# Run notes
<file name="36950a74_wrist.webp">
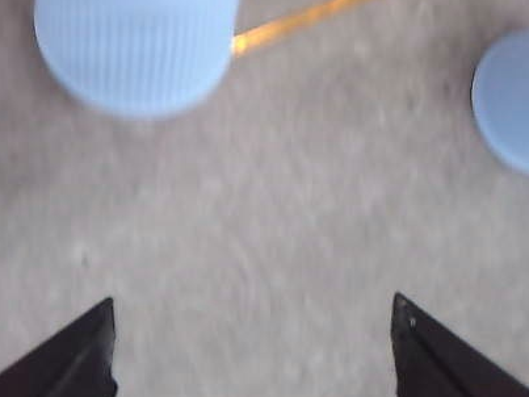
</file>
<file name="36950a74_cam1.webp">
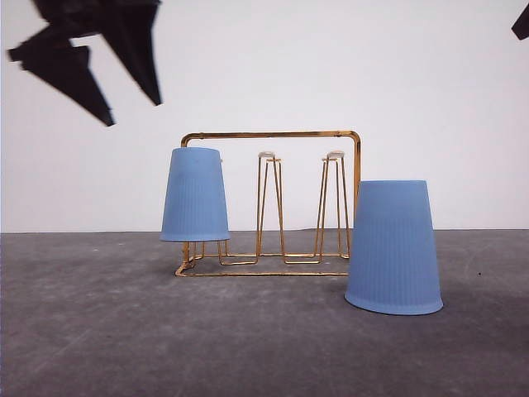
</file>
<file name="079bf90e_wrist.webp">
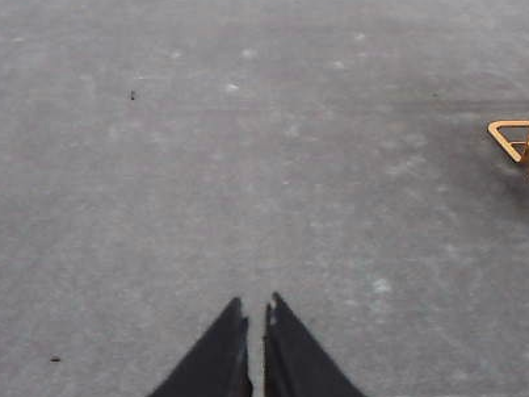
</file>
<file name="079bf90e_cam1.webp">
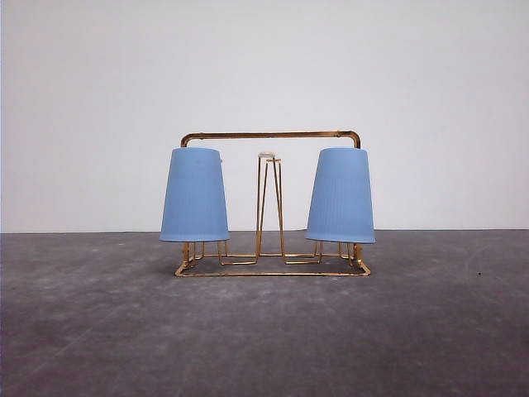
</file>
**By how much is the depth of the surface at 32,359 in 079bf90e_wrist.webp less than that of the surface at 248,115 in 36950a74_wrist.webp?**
59 millimetres.

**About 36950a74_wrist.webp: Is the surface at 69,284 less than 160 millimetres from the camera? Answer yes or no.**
No.

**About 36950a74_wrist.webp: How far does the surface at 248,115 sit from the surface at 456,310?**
155 millimetres.

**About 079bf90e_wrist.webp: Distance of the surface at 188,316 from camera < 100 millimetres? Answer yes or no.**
No.

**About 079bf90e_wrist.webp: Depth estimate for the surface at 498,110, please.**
446 millimetres.

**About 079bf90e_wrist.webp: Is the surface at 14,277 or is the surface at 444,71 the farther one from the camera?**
The surface at 444,71.

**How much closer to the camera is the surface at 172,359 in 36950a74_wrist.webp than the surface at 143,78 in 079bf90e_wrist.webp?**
186 millimetres.

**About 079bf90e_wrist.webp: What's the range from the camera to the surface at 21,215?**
329 millimetres.

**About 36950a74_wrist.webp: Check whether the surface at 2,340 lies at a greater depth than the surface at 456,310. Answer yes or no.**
No.

